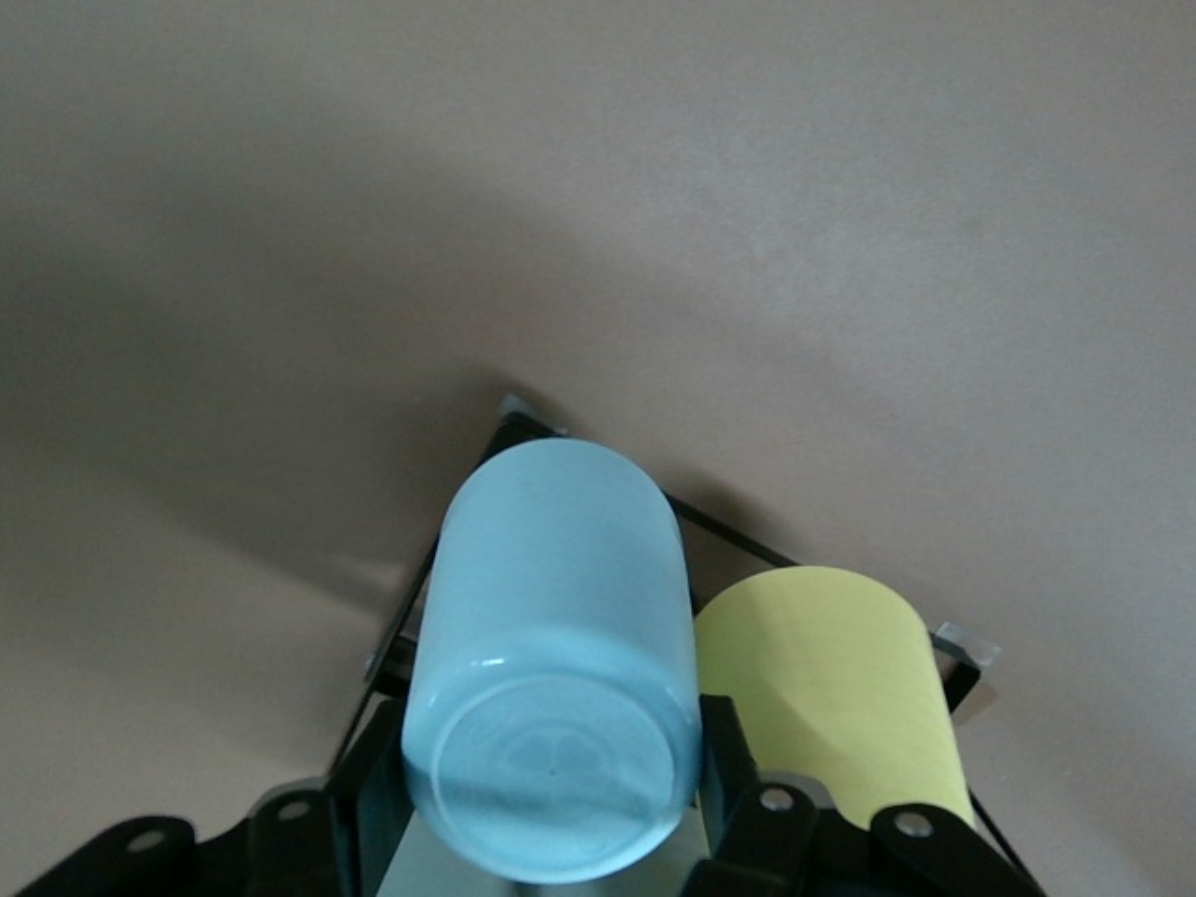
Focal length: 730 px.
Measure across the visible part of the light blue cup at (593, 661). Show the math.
Physical size ≈ 5.5 cm
Edges: (415, 661), (694, 661)
Apparent size = 694 - 415 = 279 px
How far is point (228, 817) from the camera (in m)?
0.329
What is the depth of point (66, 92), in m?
0.237
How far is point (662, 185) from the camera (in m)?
0.252
